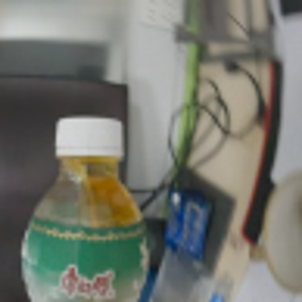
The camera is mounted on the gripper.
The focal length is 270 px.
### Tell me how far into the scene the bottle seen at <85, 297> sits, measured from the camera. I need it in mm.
86 millimetres.

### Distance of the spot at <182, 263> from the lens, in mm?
419 millimetres.

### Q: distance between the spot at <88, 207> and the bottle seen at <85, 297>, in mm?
34 millimetres.

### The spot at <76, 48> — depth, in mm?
490 millimetres.

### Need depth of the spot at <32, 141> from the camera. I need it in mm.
397 millimetres.

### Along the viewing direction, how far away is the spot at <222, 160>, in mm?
451 millimetres.

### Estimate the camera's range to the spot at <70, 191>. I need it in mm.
100 millimetres.

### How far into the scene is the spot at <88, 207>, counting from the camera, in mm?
96 millimetres.

